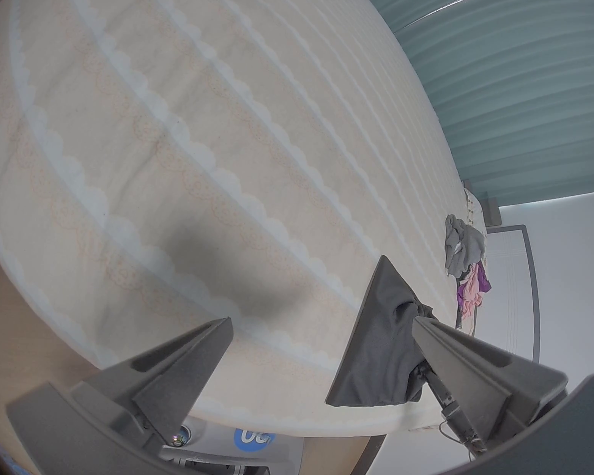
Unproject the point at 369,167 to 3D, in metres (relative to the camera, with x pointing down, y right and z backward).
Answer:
(-0.106, 0.108, -0.274)

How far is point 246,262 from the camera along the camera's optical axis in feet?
0.500

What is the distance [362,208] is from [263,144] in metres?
0.152

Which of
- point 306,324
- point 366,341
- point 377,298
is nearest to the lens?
point 306,324

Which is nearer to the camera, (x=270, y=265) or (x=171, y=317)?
(x=171, y=317)

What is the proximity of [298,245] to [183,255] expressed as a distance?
9.8 cm

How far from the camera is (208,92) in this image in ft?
0.453

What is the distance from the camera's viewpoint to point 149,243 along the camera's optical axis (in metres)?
0.112

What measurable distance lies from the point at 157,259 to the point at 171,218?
0.092 ft

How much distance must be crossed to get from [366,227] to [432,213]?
0.342 meters

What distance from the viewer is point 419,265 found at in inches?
14.22

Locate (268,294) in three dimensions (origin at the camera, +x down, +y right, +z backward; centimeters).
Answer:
(4.7, -2.4, -16.1)

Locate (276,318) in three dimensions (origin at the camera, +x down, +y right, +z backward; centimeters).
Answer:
(6.9, -1.8, -16.3)

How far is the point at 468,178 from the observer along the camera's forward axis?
130.1cm

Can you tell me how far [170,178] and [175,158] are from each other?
0.015 metres

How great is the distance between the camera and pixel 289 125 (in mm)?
189

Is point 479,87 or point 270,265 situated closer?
point 270,265

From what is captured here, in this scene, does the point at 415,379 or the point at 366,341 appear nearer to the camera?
the point at 366,341

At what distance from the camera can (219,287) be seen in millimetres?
138

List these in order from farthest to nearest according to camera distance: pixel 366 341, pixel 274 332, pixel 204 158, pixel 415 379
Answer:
pixel 415 379
pixel 366 341
pixel 274 332
pixel 204 158

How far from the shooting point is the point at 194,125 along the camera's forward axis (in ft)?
0.432

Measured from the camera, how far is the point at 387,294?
252 mm

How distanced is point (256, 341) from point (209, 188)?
0.123 m
